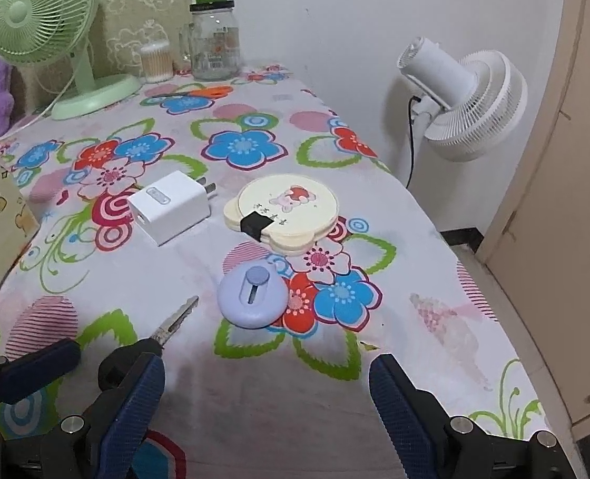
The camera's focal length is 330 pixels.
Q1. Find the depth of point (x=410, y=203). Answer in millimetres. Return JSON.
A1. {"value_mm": 252}

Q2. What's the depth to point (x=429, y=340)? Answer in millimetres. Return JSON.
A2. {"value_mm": 162}

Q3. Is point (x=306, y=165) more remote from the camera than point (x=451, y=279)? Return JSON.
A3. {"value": true}

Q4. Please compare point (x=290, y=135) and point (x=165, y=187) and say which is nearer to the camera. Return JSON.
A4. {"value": "point (x=165, y=187)"}

